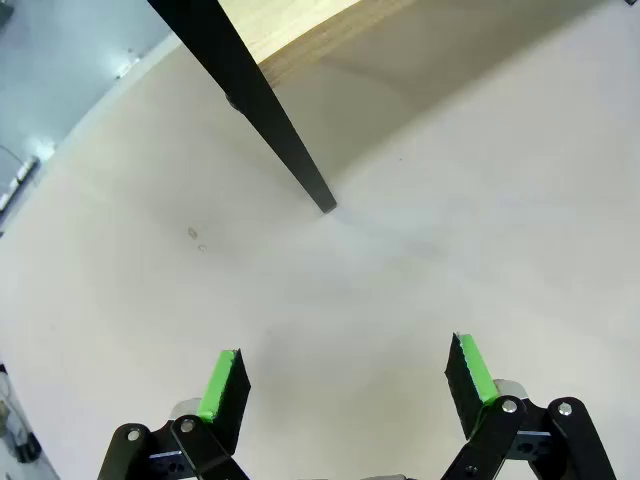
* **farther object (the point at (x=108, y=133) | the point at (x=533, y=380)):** point at (x=108, y=133)
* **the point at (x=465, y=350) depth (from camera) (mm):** 121
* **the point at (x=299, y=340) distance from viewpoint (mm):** 253
